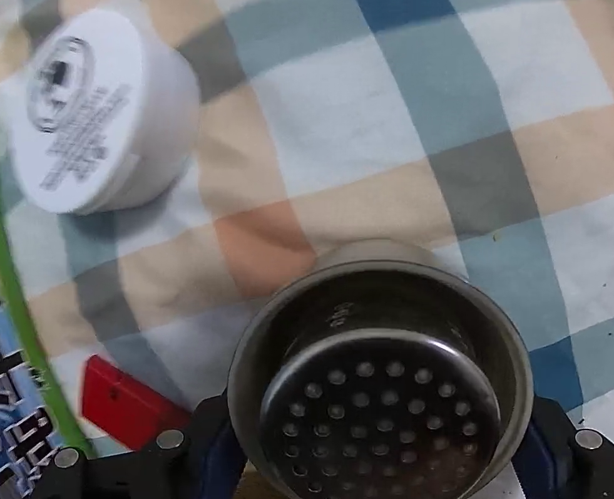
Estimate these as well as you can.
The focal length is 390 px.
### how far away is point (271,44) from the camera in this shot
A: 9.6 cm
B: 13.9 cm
B

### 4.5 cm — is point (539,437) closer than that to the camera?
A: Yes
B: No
B

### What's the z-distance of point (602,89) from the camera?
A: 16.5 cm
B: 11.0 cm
B

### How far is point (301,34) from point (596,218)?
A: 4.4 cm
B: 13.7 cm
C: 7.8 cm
B

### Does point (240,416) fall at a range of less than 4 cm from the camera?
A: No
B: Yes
A

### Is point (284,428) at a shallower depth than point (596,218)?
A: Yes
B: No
A

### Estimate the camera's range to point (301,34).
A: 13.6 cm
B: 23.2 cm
A

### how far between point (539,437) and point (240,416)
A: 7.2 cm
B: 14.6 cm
A

